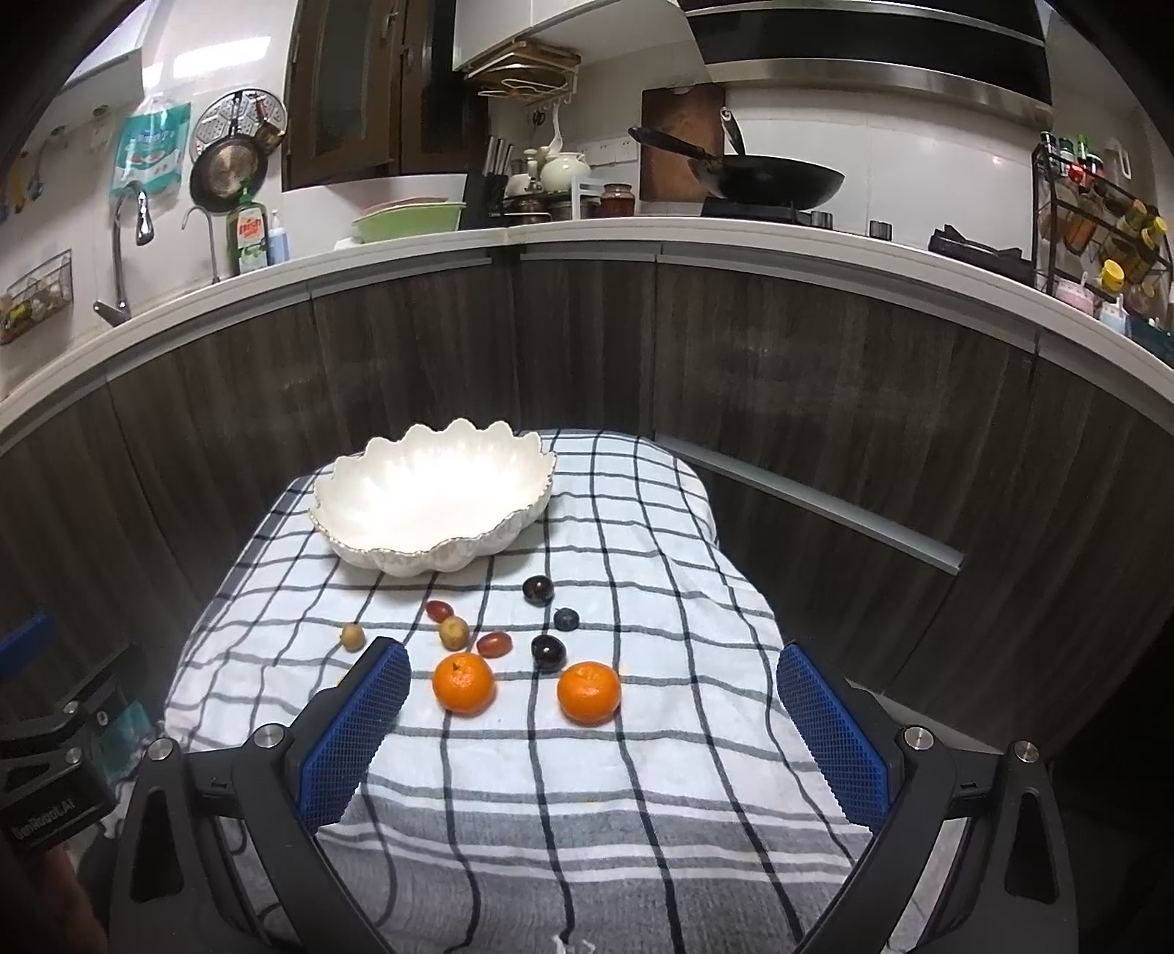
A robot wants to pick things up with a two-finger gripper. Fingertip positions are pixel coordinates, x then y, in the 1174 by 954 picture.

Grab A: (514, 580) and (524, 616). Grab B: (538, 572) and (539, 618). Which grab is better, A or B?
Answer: B

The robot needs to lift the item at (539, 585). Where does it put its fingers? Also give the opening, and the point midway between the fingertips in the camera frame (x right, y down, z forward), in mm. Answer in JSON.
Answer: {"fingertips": [[506, 589], [571, 597]], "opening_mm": 60, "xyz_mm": [-50, 78, 397]}

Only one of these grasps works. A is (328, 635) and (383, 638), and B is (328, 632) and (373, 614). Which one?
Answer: A

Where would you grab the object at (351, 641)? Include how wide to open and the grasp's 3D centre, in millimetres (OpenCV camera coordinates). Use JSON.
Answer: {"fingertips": [[330, 648], [378, 631]], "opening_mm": 48, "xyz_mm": [-209, 116, 343]}

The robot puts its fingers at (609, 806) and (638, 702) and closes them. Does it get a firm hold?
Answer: No

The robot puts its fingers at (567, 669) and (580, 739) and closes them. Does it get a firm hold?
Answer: Yes

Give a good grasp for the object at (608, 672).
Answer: [[542, 702], [634, 698]]

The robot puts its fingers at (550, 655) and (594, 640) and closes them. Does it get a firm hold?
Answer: No

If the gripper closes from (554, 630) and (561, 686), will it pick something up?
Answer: No

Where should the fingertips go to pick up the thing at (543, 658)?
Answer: [[519, 661], [579, 654]]

